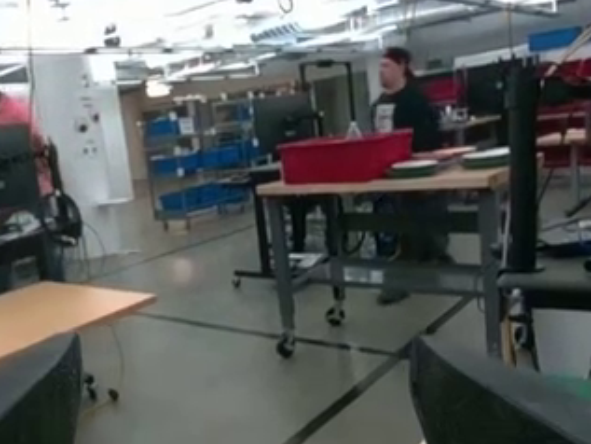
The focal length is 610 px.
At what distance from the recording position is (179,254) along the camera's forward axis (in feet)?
18.822

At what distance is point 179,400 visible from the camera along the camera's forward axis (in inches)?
117.99

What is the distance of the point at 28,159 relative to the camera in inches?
113.18

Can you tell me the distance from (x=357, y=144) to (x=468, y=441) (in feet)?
9.395

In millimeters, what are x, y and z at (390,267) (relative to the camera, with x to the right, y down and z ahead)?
(519, 264, 3558)

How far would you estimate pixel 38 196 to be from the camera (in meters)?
2.901

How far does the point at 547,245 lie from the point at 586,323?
1.820m

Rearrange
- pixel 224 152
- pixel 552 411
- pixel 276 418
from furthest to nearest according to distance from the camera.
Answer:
pixel 224 152 > pixel 276 418 > pixel 552 411

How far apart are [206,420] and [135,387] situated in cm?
60.1

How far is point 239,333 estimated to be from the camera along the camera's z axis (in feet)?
12.656

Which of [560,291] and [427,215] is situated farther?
[427,215]

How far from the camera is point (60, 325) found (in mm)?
1892

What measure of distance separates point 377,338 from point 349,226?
26.50 inches

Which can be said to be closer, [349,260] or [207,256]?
[349,260]

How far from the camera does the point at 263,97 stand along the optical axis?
4.500 metres

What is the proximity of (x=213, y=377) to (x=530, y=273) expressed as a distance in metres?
2.312

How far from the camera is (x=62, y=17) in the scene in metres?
4.951

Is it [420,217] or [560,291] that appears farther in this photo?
[420,217]

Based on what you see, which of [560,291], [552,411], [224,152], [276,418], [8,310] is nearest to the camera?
[552,411]

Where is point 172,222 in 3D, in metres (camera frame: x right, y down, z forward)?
(-1.192, 0.009, 5.716)

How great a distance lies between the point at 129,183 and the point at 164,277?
91.7 centimetres

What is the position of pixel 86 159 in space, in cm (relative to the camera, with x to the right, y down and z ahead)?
(-184.7, -55.6, 515.6)

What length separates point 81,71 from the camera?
5076 millimetres
